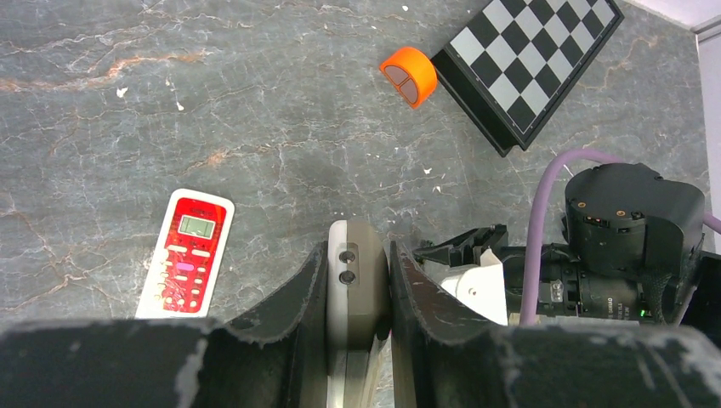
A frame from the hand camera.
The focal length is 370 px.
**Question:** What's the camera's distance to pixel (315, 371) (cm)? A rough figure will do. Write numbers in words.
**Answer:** Nine centimetres.

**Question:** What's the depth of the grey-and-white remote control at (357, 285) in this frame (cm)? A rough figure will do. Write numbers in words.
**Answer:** Twelve centimetres.

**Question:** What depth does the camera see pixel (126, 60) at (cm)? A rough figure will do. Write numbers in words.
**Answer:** Thirty-three centimetres.

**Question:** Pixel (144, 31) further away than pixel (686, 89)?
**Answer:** No.

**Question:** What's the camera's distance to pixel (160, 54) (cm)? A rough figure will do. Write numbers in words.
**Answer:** Thirty-four centimetres.

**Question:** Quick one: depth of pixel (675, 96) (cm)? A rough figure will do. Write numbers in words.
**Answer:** Sixty-five centimetres.

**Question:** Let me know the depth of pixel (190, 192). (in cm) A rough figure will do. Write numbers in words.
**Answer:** Thirty-two centimetres.

